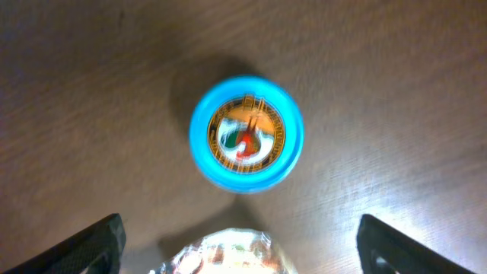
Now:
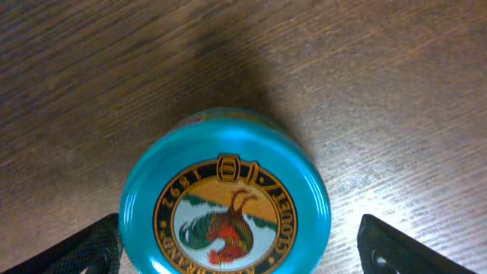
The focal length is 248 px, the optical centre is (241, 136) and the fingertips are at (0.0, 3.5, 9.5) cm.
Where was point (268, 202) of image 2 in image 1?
[269, 122]
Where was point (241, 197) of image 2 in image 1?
[255, 118]
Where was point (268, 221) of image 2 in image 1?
[269, 132]
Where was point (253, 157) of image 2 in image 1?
[261, 95]
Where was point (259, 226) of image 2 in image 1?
[264, 135]
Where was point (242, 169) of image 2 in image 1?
[256, 102]
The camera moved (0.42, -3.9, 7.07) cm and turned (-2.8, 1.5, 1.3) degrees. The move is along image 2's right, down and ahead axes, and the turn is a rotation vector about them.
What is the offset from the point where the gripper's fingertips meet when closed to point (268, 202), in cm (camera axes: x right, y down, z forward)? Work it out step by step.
Same point in image 1: (269, 122)
Lens distortion: small
Corrected for the turn = (269, 122) rotated by (2.8, -1.5, -1.3) degrees = (262, 109)
Disparity in y = 109 - 202 = -93 px
Pixels from centre = 109 - 136 = -27 px
Depth = (focal length · move down - pixels from centre · move ahead) / disparity = (248 · (-3.9) - (-27) · 7.07) / (-93) = (-967.2 - (-190.89)) / (-93) = -776.31 / (-93) = 8.3 cm
Right of the camera = (x - centre x) · depth / focal length = (268 - 241) · 8.3 / 248 = 0.9 cm
Down from the camera = (y - centre y) · depth / focal length = (202 - 136) · 8.3 / 248 = 2.2 cm
Offset = (right, down, depth) - fingertips = (0.9, 2.2, 8.3) - (0.0, 3.5, 9.5) = (0.9, -1.3, -1.2) cm
Between the fingers? maybe
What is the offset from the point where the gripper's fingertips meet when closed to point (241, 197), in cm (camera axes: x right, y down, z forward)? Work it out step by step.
Same point in image 1: (255, 118)
Lens distortion: small
Corrected for the turn = (255, 118) rotated by (2.8, -1.5, -1.3) degrees = (248, 106)
Disparity in y = 106 - 197 = -91 px
Pixels from centre = 106 - 136 = -30 px
Depth = (focal length · move down - pixels from centre · move ahead) / disparity = (248 · (-3.9) - (-30) · 7.07) / (-91) = (-967.2 - (-212.1)) / (-91) = -755.1 / (-91) = 8.3 cm
Right of the camera = (x - centre x) · depth / focal length = (241 - 241) · 8.3 / 248 = 0.0 cm
Down from the camera = (y - centre y) · depth / focal length = (197 - 136) · 8.3 / 248 = 2.0 cm
Offset = (right, down, depth) - fingertips = (0.0, 2.0, 8.3) - (0.0, 3.5, 9.5) = (0.0, -1.5, -1.2) cm
Between the fingers? maybe
